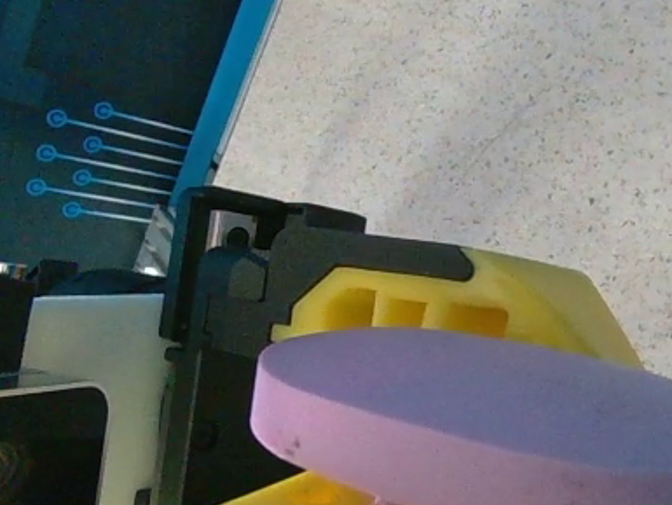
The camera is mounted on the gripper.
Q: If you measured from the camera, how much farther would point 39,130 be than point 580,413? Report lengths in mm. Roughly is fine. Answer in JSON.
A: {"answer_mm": 605}
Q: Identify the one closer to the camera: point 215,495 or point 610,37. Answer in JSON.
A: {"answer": "point 215,495"}
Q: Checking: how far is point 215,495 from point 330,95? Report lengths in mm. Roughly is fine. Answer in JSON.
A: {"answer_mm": 461}
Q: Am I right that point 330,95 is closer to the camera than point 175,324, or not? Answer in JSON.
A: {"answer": false}
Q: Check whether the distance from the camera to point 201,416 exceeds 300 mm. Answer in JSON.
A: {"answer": false}
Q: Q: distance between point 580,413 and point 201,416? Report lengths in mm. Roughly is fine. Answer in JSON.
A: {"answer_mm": 88}
